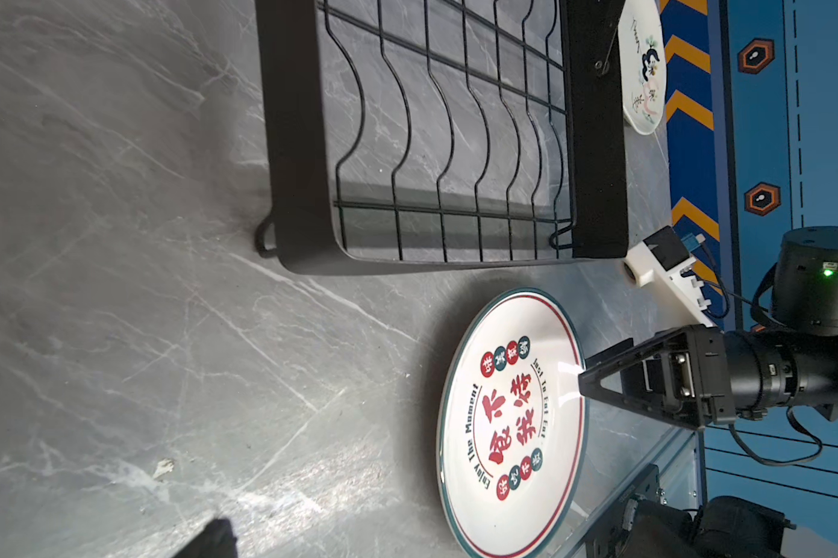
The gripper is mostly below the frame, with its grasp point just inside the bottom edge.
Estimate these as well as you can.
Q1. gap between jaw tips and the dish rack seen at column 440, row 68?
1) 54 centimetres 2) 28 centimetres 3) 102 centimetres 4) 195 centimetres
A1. 2

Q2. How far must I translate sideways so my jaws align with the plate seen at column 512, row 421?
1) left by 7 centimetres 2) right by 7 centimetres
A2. 2

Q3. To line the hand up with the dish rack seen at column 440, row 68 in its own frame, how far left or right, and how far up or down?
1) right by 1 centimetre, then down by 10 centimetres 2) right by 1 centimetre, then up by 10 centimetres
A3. 2

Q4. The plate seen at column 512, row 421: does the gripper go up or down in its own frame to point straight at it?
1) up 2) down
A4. 2

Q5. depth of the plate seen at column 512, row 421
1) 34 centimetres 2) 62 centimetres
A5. 1

